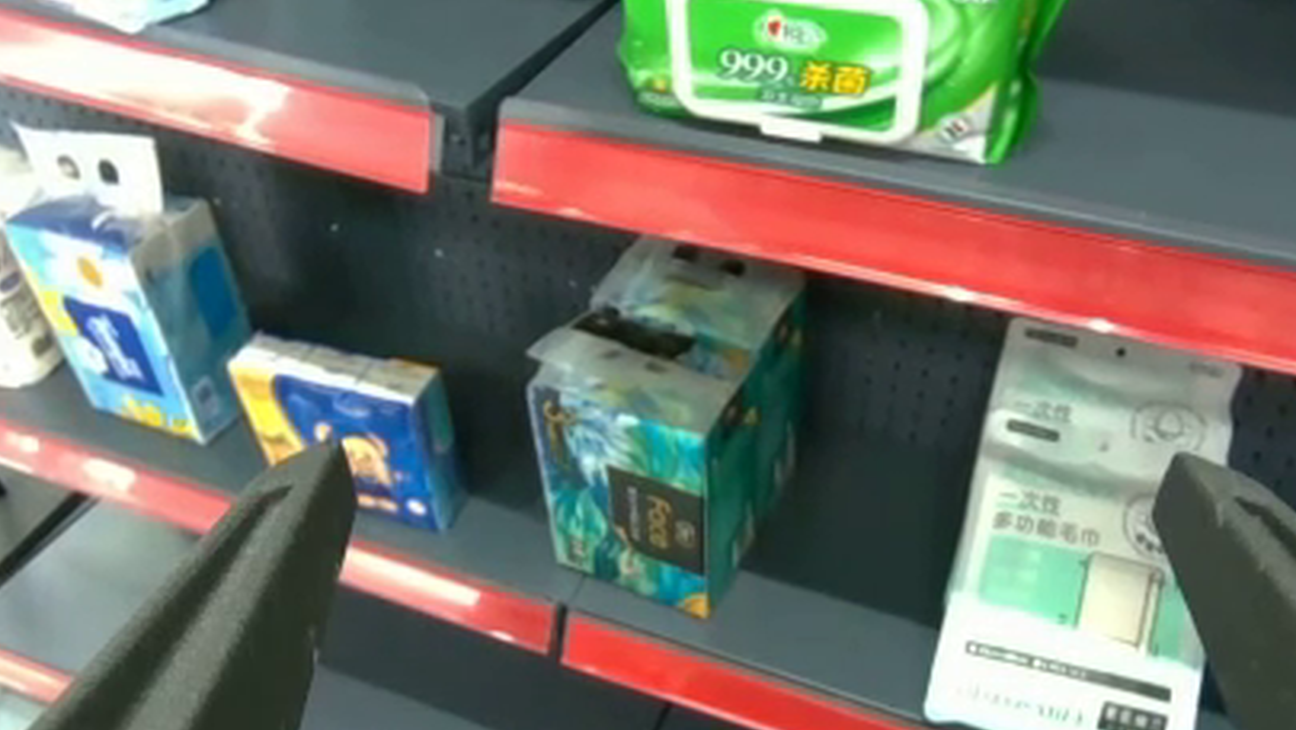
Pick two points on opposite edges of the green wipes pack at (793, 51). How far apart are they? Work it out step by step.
Physical size ≈ 18.1 cm
Edge pixels: (622, 51), (1038, 51)
Size in pixels = 1038 − 622 = 416 px
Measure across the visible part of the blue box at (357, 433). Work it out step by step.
Physical size ≈ 15.1 cm
Edge pixels: (248, 412), (452, 452)
Size in pixels = √((452 − 248)² + (452 − 412)²) = 208 px
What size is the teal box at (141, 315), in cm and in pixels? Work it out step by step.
Physical size ≈ 18.5 cm
Edge pixels: (102, 205), (185, 437)
Size in pixels = √((185 − 102)² + (437 − 205)²) = 246 px
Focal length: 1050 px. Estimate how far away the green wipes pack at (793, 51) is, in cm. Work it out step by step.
Depth = focal length × physical size ÷ size in pixels = 1050 × 18.1 ÷ 416 = 45.7 cm
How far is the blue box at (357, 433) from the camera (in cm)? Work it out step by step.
Depth = focal length × physical size ÷ size in pixels = 1050 × 15.1 ÷ 208 = 76.2 cm
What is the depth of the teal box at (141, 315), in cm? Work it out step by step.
Depth = focal length × physical size ÷ size in pixels = 1050 × 18.5 ÷ 246 = 79.0 cm
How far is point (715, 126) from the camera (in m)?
0.49
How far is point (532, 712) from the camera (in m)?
1.08
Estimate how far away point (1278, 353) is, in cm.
42.4
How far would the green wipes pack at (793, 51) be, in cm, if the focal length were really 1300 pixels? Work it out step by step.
Depth = focal length × physical size ÷ size in pixels = 1300 × 18.1 ÷ 416 = 56.6 cm
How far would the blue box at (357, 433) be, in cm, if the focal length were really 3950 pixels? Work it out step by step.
Depth = focal length × physical size ÷ size in pixels = 3950 × 15.1 ÷ 208 = 286.8 cm
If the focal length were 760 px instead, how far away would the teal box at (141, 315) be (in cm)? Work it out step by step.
Depth = focal length × physical size ÷ size in pixels = 760 × 18.5 ÷ 246 = 57.2 cm
